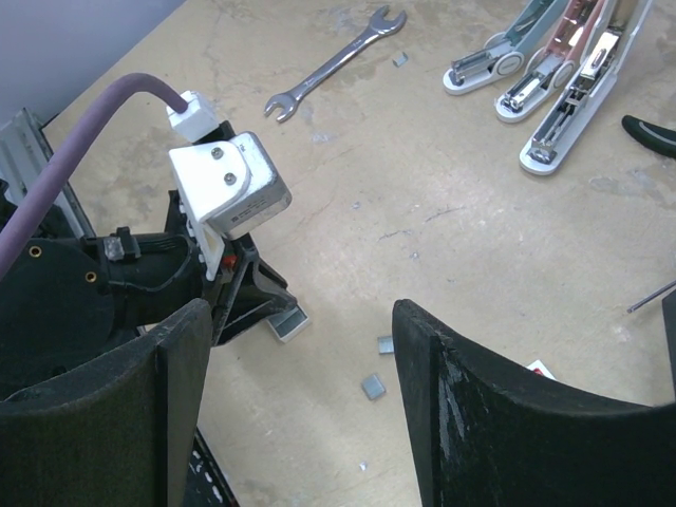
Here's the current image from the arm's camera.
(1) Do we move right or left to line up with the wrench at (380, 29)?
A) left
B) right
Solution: B
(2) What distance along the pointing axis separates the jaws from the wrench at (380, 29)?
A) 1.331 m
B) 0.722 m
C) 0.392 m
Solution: C
